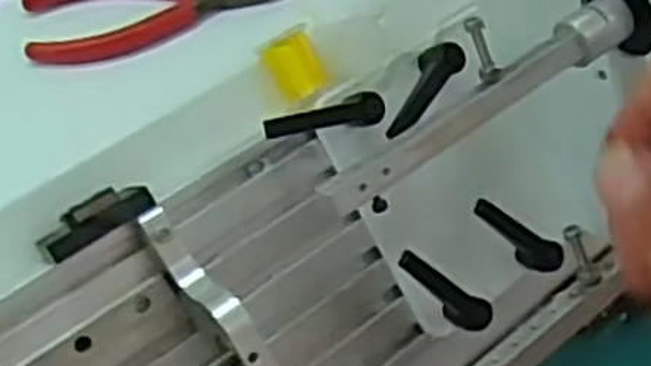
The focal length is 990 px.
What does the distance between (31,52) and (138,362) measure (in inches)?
5.60

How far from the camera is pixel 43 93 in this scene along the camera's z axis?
1.422ft

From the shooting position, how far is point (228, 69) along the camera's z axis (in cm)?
43.5

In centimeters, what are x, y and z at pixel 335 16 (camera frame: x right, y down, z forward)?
(0.5, -7.2, 42.9)

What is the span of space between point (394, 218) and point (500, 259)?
0.057 m

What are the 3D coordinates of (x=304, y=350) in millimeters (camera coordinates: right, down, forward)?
(-8, 70, 419)

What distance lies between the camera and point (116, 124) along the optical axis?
42.7cm

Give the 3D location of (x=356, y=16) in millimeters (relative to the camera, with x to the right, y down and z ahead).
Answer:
(14, -73, 430)

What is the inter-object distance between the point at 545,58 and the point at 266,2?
14.9 cm

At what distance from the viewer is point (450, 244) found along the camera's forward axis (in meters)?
0.440

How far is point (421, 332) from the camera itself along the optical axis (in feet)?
1.429

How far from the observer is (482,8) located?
0.449 meters

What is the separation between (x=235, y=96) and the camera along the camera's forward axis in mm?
432

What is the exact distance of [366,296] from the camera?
429mm

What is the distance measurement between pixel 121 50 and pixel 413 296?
167 millimetres

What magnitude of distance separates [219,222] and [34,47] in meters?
0.114

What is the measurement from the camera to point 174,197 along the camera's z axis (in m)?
0.405
